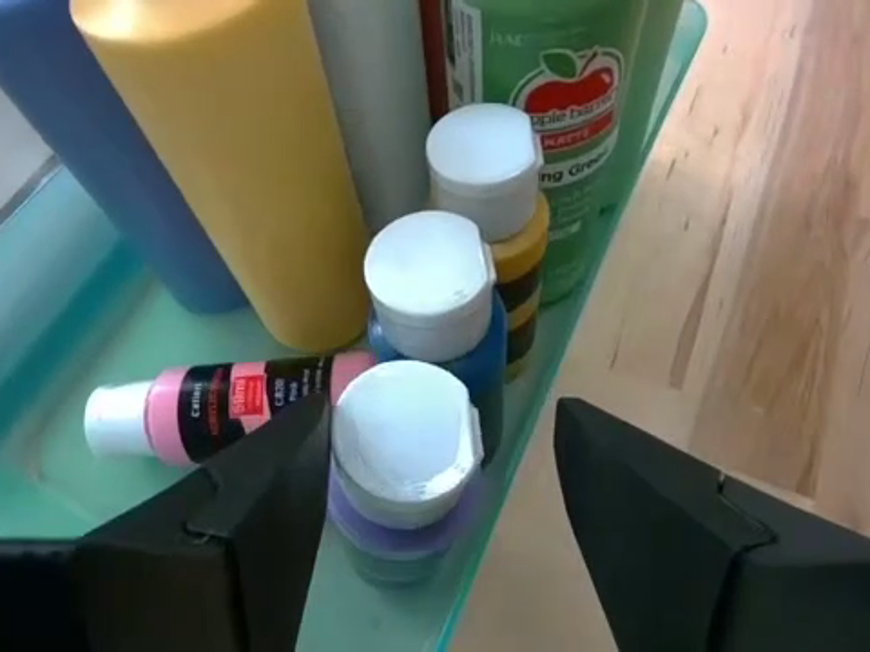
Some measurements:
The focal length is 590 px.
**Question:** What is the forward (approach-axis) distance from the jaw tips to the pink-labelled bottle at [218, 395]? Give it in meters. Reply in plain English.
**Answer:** In the gripper's forward direction, the gap from the tips to the pink-labelled bottle at [218, 395] measures 0.068 meters.

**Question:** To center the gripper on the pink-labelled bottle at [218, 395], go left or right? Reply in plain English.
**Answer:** To center on the pink-labelled bottle at [218, 395], the arm must translate left.

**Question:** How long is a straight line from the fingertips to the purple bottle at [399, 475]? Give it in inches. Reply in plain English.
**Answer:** The distance from the fingertips to the purple bottle at [399, 475] is 0.6 inches.

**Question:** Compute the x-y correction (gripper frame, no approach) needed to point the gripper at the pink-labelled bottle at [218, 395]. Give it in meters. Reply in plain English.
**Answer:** The alignment correction needed for the pink-labelled bottle at [218, 395] in the gripper's own frame is 0.065 meters left and 0.026 meters down.

